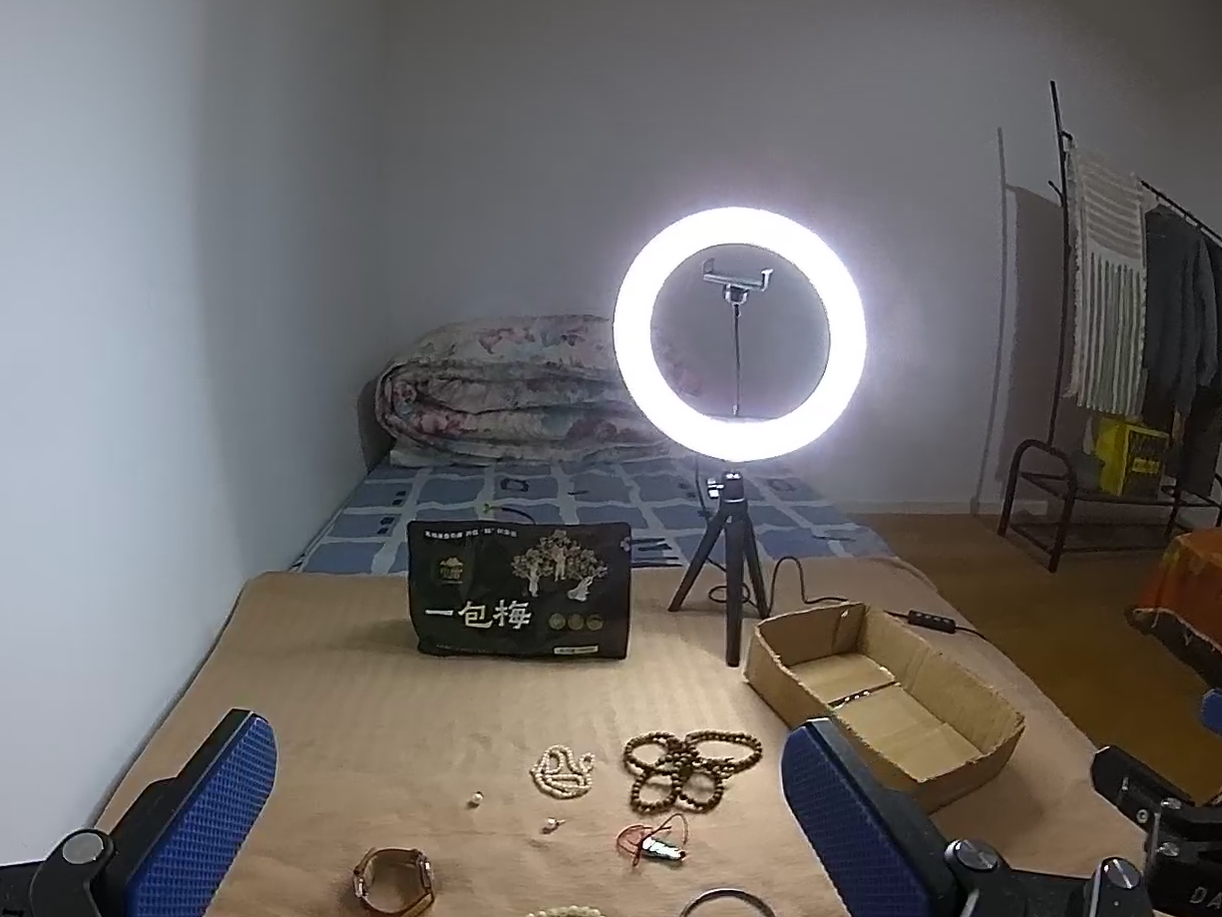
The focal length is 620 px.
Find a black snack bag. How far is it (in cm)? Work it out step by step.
Position in the image: (518, 603)
Opposite edges: (407, 586), (631, 592)
Apparent size = √((631 - 407)² + (592 - 586)²) = 224 px
True size ≈ 23.5 cm
Depth = focal length · true size / apparent size = 620 · 23.5 / 224 = 65.0 cm
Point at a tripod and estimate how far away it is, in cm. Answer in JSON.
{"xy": [734, 531], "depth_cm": 64.0}
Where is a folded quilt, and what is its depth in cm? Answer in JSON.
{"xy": [510, 405], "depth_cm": 135.5}
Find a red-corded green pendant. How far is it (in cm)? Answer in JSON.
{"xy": [655, 840], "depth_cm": 41.2}
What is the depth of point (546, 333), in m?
1.309
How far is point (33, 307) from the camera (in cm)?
34.7
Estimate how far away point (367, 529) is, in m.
1.064
